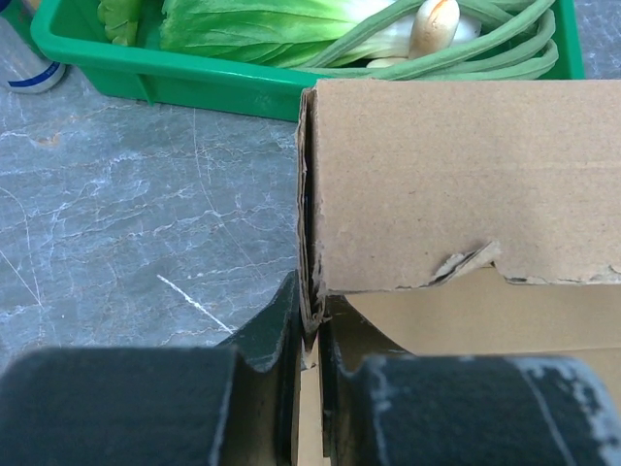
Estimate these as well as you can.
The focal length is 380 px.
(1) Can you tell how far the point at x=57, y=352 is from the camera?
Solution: Its depth is about 0.035 metres.
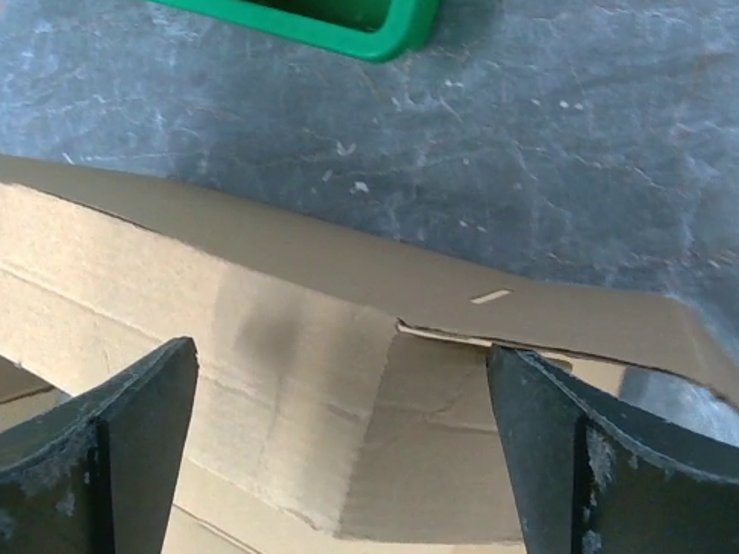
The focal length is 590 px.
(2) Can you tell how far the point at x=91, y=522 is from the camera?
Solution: Its depth is about 0.087 metres.
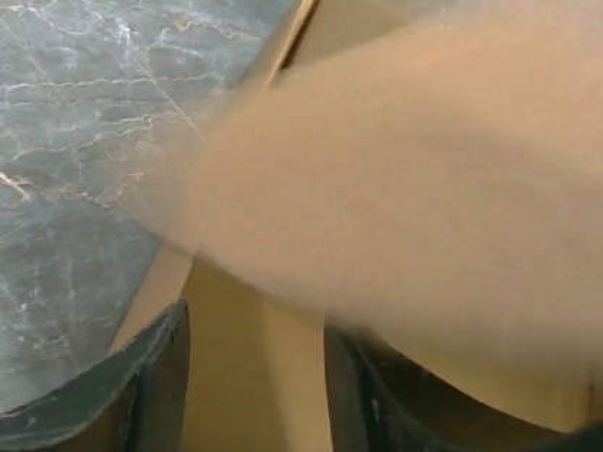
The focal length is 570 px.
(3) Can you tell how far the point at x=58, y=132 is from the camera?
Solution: Its depth is about 0.222 metres.
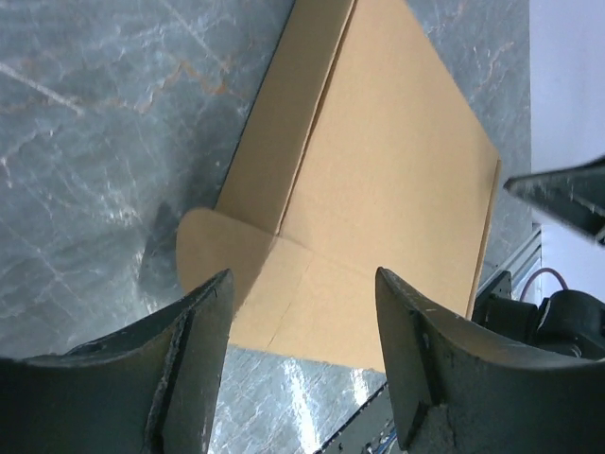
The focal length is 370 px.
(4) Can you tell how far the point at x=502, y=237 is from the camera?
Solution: Its depth is about 0.594 metres.
